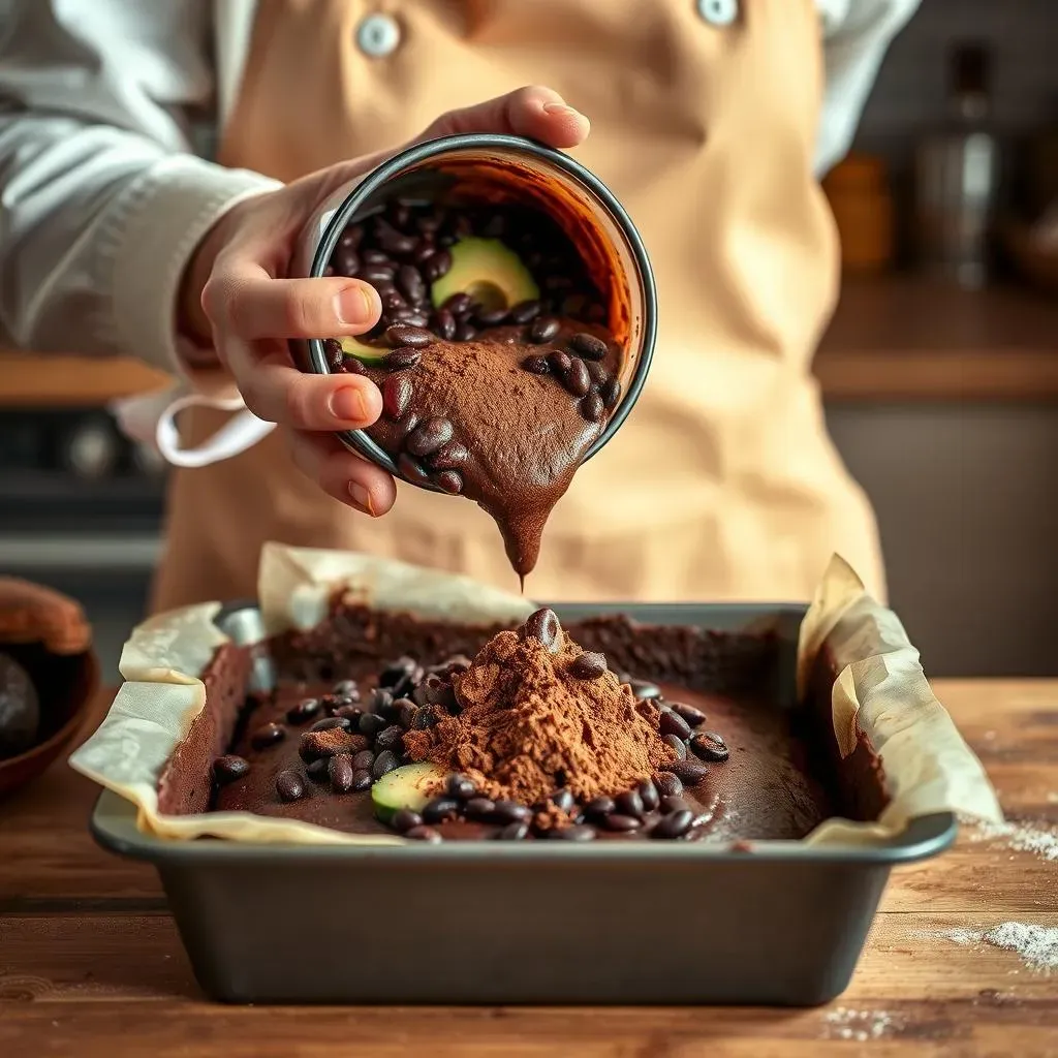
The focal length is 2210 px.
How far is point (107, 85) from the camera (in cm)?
81.7
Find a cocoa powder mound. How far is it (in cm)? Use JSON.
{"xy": [543, 722], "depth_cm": 62.5}
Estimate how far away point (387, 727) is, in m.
0.670
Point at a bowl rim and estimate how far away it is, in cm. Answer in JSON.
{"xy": [557, 161], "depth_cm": 64.1}
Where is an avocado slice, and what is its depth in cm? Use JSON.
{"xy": [486, 275], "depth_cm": 70.4}
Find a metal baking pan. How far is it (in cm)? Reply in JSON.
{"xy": [529, 902], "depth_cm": 57.1}
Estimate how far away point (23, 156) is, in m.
0.815
